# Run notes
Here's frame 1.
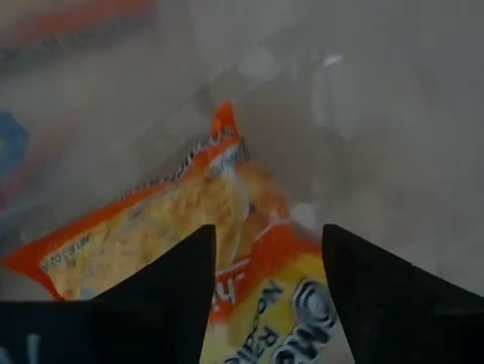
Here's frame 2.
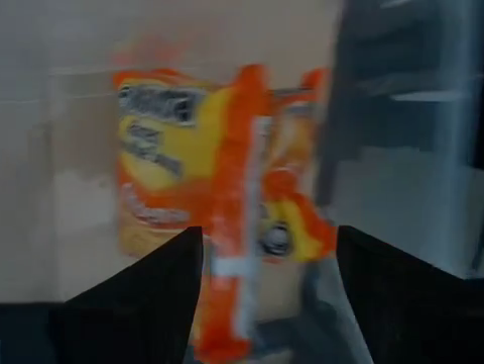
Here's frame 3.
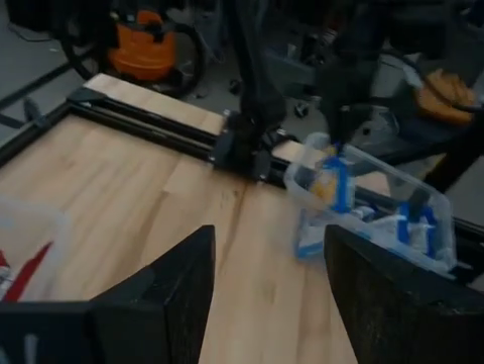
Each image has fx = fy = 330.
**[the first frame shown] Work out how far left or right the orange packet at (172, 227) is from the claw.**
left 4 cm

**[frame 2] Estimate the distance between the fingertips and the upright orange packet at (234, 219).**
2 cm

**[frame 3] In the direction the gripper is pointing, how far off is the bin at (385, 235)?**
30 cm

